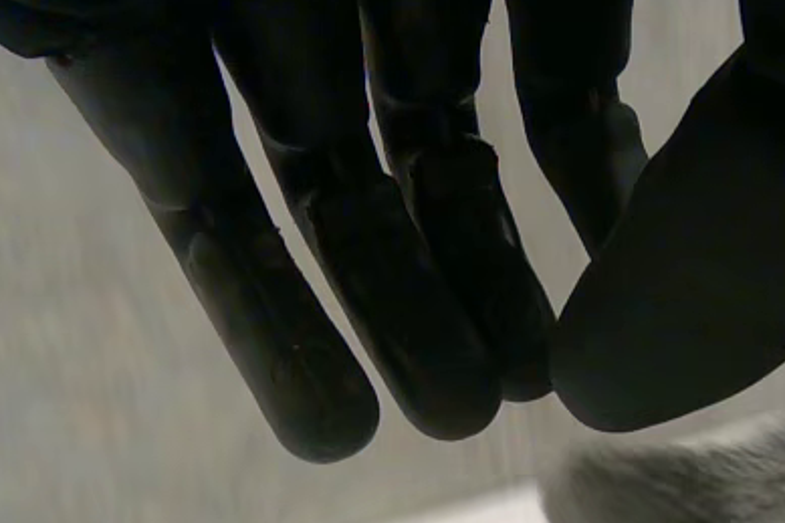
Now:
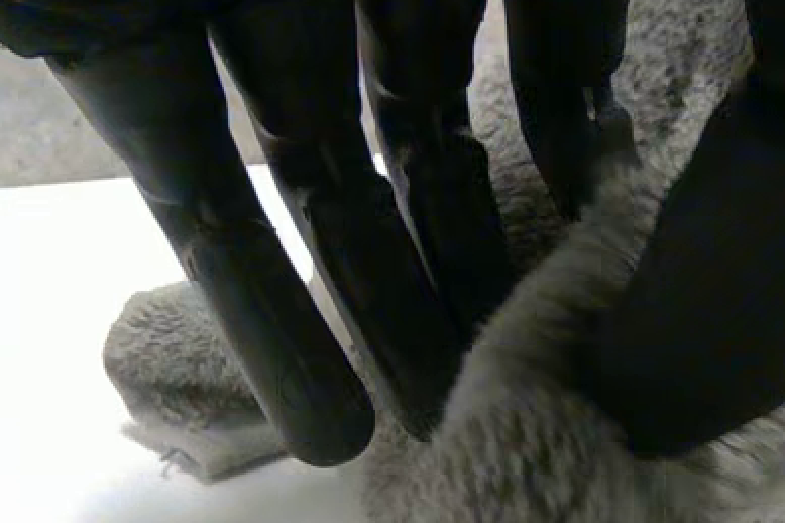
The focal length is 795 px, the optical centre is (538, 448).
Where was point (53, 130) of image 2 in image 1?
[438, 474]
